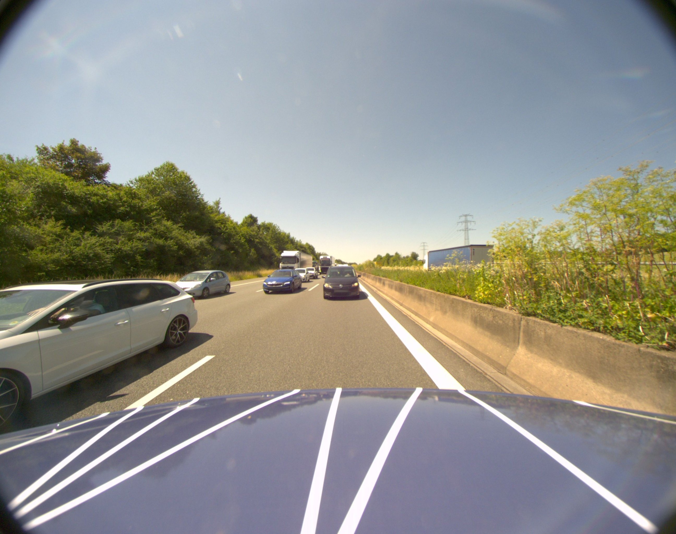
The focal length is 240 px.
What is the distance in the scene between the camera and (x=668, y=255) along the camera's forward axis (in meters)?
1.93

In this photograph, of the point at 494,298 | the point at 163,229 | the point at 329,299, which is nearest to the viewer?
the point at 494,298

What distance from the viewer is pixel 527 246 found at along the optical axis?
11.4ft

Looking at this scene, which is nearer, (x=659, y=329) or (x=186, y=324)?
(x=659, y=329)

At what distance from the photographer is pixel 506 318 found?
3736 mm

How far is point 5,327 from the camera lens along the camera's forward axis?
3.50m

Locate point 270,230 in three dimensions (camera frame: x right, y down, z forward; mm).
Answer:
(-21366, -12326, 73967)

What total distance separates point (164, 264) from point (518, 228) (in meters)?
27.2

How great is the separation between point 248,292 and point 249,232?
1542 inches

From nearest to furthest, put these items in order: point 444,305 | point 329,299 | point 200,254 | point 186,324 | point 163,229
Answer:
point 186,324 → point 444,305 → point 329,299 → point 163,229 → point 200,254

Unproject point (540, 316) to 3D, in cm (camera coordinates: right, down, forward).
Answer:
(261, 61, 309)

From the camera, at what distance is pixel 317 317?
799 centimetres

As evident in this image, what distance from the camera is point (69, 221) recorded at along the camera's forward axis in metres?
17.4

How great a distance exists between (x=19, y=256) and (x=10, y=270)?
0.79 m

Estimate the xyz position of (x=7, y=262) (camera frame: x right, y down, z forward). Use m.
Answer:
(-16.93, -0.35, 12.10)

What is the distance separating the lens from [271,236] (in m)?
70.3

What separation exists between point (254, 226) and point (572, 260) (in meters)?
57.5

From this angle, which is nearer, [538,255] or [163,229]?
[538,255]

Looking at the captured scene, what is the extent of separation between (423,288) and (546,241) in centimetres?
503

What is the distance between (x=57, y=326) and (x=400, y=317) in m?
7.25

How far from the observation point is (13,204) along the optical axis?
12.0 m

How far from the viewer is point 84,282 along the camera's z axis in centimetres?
1531

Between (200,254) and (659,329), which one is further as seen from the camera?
(200,254)
